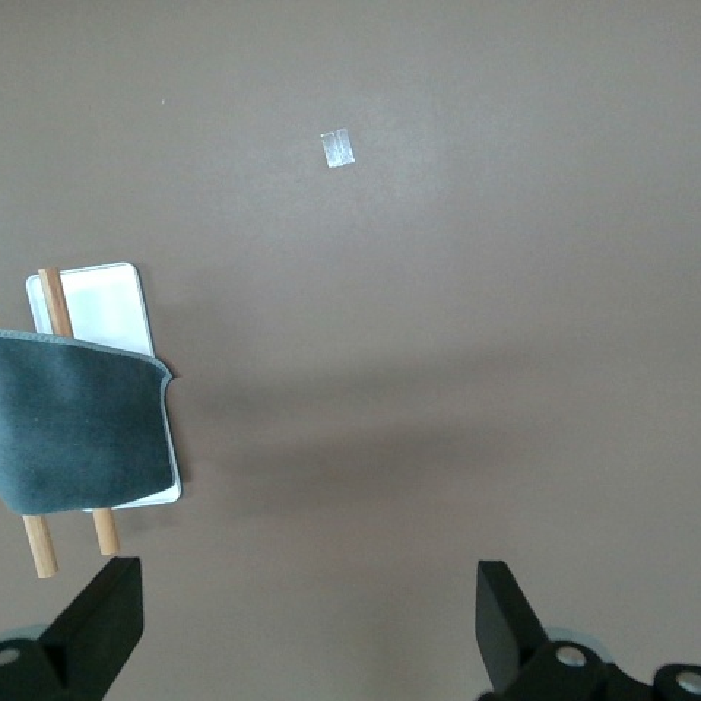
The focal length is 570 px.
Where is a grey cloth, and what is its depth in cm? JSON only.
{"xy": [69, 437], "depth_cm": 43.6}
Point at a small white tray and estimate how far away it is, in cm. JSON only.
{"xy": [104, 292], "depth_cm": 53.0}
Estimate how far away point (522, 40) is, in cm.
48.7
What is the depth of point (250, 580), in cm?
58.9
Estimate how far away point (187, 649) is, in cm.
60.6
